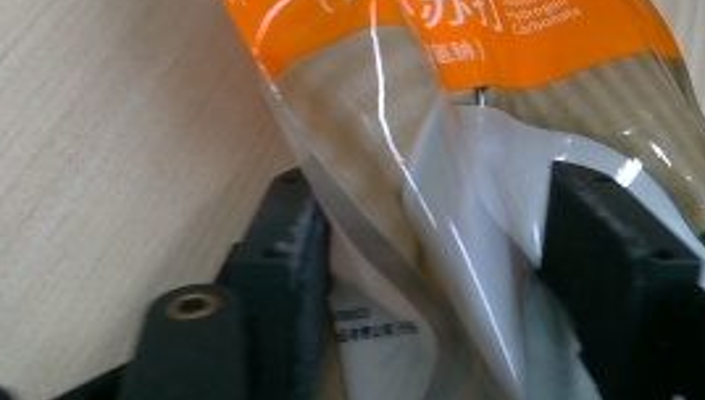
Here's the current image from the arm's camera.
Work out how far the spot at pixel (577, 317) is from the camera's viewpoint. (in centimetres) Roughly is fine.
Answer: 8 centimetres.
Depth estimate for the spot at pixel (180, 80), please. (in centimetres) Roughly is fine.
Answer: Roughly 12 centimetres from the viewpoint.
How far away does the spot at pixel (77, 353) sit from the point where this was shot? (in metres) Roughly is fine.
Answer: Its depth is about 0.10 metres.
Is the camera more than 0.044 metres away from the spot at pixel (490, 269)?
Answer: Yes.
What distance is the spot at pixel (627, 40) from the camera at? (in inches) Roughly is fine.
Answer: 5 inches from the camera.
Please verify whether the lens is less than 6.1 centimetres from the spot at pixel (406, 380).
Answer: No.
